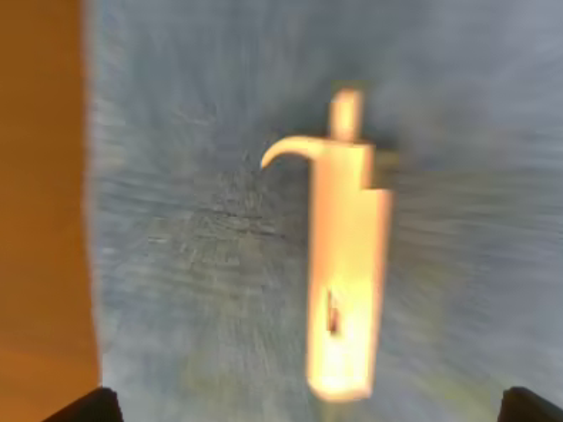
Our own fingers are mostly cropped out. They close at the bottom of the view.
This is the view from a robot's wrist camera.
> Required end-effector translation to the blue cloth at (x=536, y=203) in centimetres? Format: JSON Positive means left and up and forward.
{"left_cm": -9.6, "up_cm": 0.2, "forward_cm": 12.5}
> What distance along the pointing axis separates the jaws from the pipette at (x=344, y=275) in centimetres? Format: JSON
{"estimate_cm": 11.6}
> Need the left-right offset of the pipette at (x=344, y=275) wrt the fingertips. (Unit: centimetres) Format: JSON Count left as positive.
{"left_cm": -1.3}
